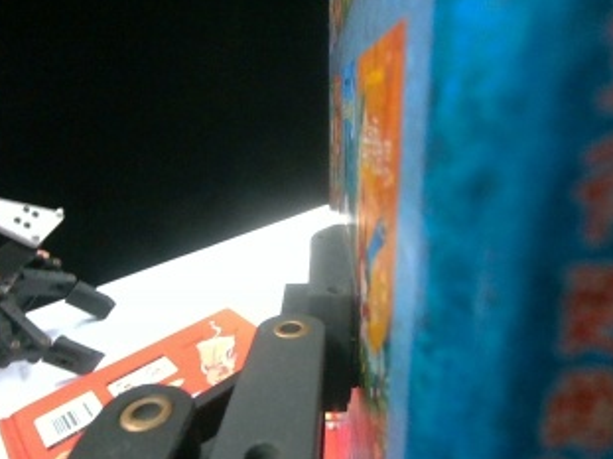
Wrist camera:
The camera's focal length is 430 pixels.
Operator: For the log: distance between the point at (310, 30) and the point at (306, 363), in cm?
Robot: 149.7 centimetres
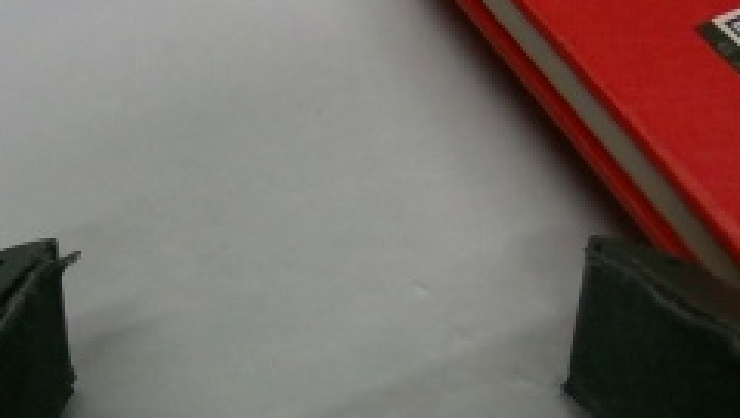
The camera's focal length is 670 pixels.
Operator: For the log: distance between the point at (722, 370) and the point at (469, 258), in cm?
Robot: 5.3 centimetres
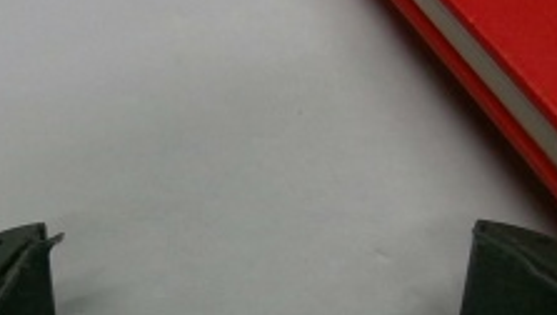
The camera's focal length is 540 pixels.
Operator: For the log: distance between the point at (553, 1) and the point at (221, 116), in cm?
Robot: 7.4 centimetres
